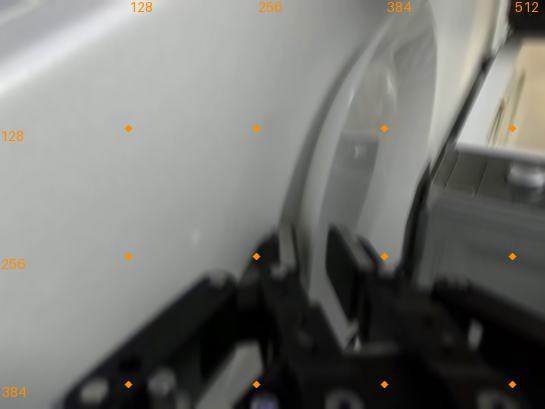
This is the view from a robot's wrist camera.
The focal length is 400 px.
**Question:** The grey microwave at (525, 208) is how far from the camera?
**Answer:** 14.9 inches.

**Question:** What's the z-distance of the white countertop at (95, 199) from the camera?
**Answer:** 3.4 inches.

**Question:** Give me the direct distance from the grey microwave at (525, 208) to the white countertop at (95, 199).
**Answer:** 15.3 inches.

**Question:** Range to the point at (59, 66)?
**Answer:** 2.9 inches.

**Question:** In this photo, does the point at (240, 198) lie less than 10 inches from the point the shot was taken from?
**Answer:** Yes.

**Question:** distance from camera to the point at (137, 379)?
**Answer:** 3.2 inches.

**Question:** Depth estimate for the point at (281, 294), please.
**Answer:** 4.6 inches.

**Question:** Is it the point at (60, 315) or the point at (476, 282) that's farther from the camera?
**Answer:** The point at (476, 282).

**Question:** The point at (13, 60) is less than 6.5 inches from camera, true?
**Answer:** Yes.

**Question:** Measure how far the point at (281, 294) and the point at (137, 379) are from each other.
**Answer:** 1.9 inches.

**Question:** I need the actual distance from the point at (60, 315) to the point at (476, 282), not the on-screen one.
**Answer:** 17.9 inches.

